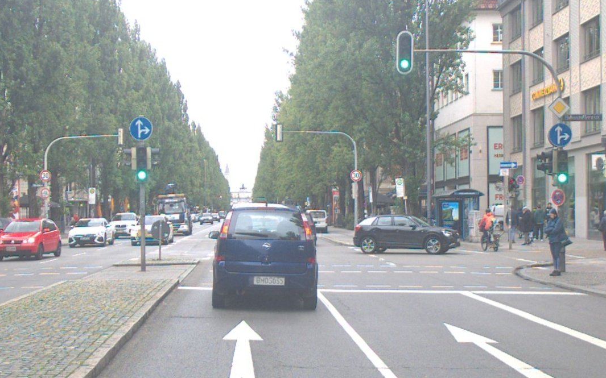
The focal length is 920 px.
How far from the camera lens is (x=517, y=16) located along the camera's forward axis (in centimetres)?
6215

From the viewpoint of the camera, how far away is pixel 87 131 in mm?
78022

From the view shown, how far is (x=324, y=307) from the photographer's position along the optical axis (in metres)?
14.4

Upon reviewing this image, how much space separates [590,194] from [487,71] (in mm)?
25188

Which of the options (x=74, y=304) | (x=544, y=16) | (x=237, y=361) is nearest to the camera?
(x=237, y=361)

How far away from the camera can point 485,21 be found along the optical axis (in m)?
71.9

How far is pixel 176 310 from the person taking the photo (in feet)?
45.9

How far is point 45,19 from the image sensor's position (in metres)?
68.5

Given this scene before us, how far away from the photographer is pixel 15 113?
194 feet

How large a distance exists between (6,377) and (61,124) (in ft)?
232

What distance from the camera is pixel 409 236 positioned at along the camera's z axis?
36.1 meters

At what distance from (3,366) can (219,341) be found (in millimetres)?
3136

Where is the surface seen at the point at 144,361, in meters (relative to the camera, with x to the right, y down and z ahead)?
(-1.62, 1.67, 9.26)

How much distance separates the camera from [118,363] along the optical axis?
360 inches

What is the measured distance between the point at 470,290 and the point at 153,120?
9.67 meters

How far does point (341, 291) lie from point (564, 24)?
37.7 metres

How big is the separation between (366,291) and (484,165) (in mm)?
55212

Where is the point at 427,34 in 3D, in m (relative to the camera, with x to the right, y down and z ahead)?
(7.87, -9.29, 58.77)

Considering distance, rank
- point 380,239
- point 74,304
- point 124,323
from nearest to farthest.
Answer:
point 124,323 < point 74,304 < point 380,239

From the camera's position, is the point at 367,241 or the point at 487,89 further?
the point at 487,89

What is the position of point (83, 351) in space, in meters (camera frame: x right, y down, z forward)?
(-2.17, 1.53, 8.99)

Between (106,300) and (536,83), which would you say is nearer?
(106,300)

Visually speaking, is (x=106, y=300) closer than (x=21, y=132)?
Yes
